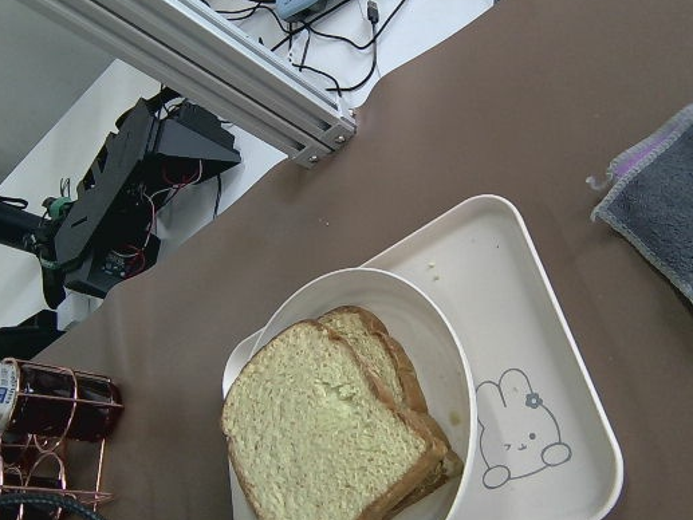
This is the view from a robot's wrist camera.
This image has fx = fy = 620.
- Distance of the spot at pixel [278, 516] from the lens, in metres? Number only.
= 0.392
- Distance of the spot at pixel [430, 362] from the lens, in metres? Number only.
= 0.420
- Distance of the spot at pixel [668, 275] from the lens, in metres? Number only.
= 0.337
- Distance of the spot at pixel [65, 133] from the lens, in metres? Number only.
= 1.353
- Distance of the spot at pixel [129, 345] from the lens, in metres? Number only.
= 0.711
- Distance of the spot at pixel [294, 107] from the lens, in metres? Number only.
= 0.520
